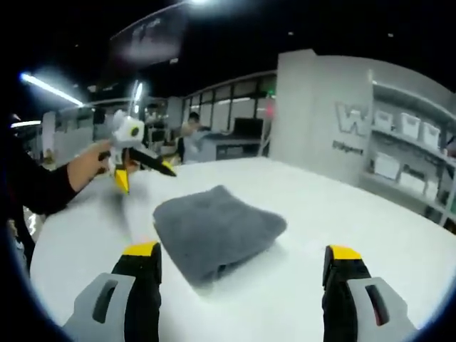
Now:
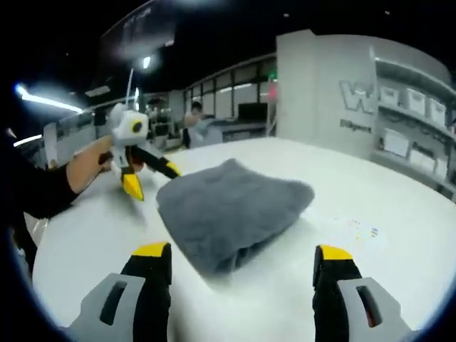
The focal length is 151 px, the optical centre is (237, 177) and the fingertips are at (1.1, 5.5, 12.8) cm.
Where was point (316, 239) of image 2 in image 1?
[287, 263]
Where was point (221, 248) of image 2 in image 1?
[205, 263]
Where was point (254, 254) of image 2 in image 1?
[231, 271]
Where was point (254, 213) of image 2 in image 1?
[234, 235]
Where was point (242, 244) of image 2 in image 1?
[222, 262]
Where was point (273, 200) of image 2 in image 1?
[251, 228]
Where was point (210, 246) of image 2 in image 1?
[196, 260]
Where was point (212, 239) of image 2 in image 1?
[198, 256]
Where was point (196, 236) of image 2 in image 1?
[185, 252]
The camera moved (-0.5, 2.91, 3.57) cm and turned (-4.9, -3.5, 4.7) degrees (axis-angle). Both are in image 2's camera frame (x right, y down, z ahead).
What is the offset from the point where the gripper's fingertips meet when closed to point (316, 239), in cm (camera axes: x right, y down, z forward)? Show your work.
Same point in image 1: (287, 263)
Lens distortion: too large to triangulate
Depth by eye ≈ 17.7 cm
Right of the camera ≈ 11.1 cm
Down from the camera ≈ 8.7 cm
From the fingertips = (right, down, depth) - fingertips = (11.1, 8.7, 17.7) - (1.1, 5.5, 12.8) = (10.0, 3.2, 4.9) cm
Between the fingers? no
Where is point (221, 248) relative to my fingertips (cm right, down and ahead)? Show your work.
Same point in image 1: (205, 263)
Lens distortion: too large to triangulate
Depth by eye ≈ 14.2 cm
Right of the camera ≈ -1.6 cm
Down from the camera ≈ 7.3 cm
From the fingertips = (right, down, depth) - fingertips = (-1.6, 7.3, 14.2) - (1.1, 5.5, 12.8) = (-2.7, 1.8, 1.4) cm
Between the fingers? maybe
